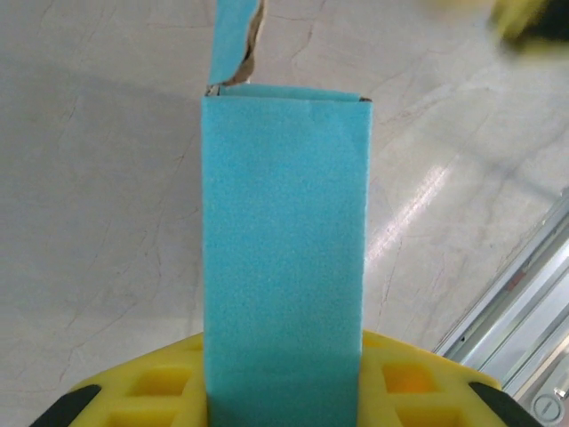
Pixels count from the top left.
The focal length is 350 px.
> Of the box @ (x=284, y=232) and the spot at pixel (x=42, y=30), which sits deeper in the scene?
I'd go with the spot at pixel (x=42, y=30).
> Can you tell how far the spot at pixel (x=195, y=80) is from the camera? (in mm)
245mm from the camera.
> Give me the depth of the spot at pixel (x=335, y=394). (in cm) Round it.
6cm or so.
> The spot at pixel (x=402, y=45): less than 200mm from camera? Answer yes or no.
no
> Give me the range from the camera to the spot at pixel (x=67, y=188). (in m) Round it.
The depth is 0.25m.
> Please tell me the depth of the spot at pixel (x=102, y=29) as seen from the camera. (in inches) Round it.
I'd estimate 9in.
